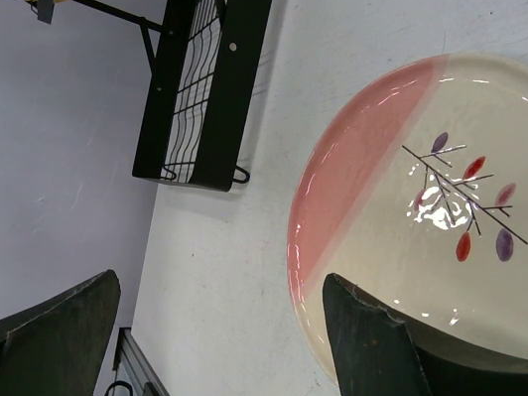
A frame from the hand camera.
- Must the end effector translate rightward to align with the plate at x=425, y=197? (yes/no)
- yes
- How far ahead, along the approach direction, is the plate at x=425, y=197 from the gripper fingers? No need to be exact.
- about 8 cm
